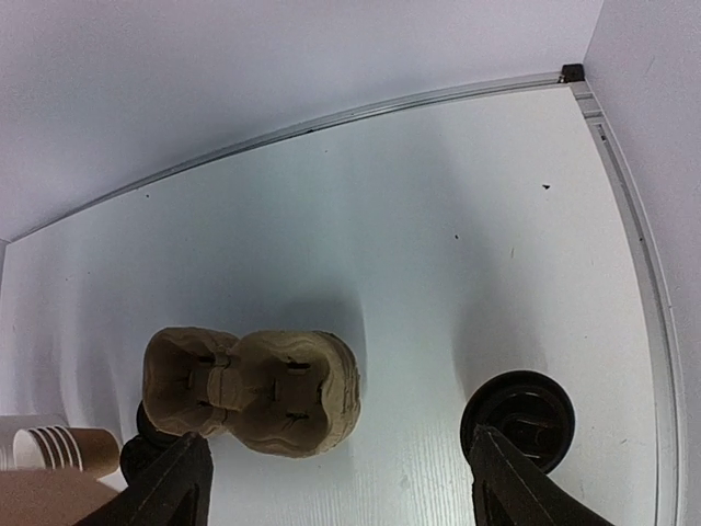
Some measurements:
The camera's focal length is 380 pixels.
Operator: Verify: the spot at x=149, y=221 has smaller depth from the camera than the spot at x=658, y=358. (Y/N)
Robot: N
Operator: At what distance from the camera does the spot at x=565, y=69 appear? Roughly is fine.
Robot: 39 cm
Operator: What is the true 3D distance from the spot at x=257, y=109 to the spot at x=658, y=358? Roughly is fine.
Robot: 55 cm
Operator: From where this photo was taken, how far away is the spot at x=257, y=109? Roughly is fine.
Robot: 43 cm
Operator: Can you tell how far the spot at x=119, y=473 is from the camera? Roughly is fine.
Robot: 41 cm
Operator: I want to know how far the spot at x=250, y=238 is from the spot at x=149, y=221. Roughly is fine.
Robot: 18 cm
